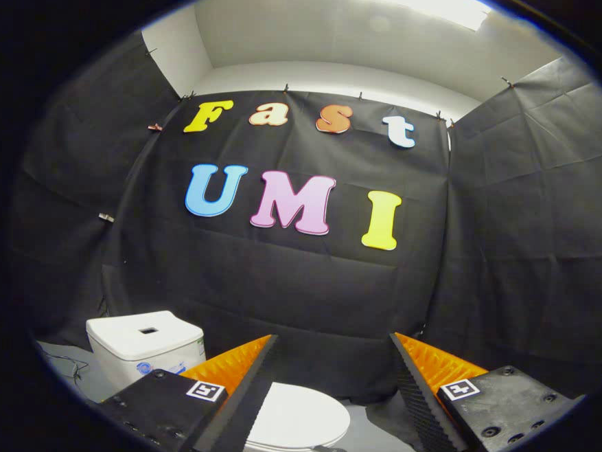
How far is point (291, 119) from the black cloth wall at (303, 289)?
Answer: ~106.2 centimetres
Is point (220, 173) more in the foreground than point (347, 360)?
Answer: nope
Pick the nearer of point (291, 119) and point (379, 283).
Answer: point (379, 283)
